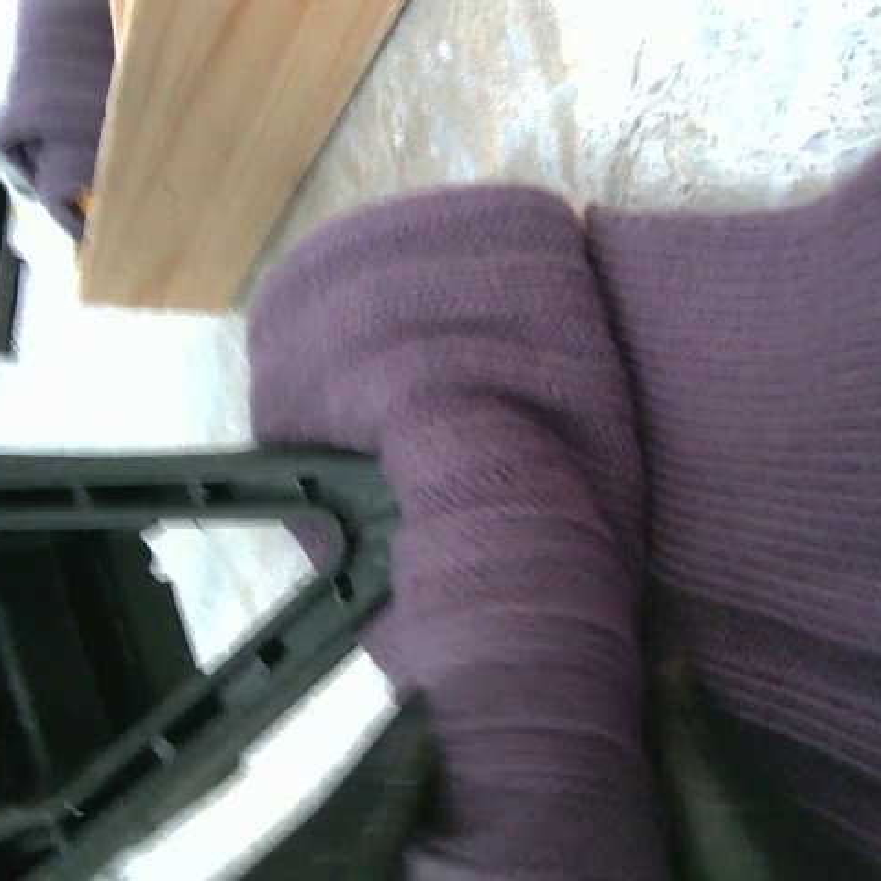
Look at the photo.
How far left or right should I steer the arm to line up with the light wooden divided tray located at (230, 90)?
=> Left: 7.6 centimetres
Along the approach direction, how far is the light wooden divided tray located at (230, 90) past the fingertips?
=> About 11.3 centimetres
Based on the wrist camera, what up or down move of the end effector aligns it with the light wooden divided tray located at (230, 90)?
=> Up: 7.4 centimetres
